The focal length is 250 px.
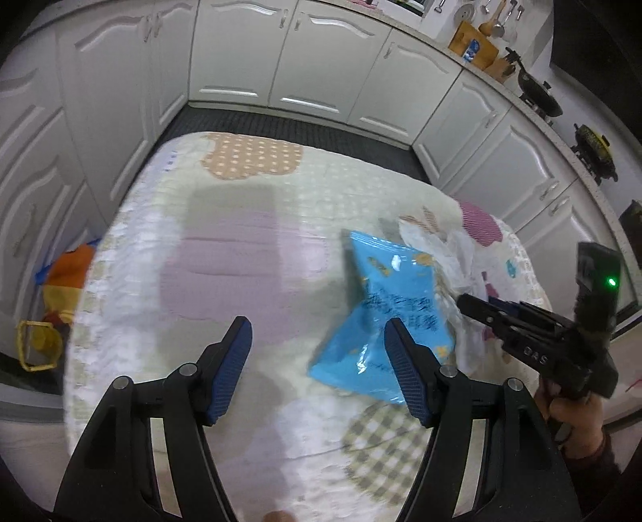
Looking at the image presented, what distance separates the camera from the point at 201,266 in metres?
0.16

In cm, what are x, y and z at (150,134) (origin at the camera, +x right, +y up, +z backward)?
(-66.5, 50.8, -71.8)

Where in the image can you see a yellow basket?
[36, 345]

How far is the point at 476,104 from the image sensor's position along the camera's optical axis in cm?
84.0

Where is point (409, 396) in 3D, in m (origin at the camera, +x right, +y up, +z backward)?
(0.034, -0.050, -0.078)

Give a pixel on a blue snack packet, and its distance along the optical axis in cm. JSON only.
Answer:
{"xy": [395, 305], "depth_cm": 16.1}

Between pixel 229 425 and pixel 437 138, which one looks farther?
pixel 437 138

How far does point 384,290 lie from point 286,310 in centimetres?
6.9

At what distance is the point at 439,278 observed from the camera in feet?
0.63

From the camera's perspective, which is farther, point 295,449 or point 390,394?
point 390,394

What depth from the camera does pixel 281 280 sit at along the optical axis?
6.99 inches

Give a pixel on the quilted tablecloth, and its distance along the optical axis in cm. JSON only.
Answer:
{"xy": [241, 225], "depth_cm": 19.0}

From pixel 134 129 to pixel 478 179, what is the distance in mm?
1396

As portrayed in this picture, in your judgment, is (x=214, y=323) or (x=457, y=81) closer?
(x=214, y=323)

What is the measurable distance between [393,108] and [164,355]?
149.8 cm

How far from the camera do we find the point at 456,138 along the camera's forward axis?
3.343ft

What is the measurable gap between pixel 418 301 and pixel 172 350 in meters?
0.17

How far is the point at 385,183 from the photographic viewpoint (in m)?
0.27

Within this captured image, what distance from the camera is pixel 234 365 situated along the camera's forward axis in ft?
0.30

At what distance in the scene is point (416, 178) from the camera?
1283 mm
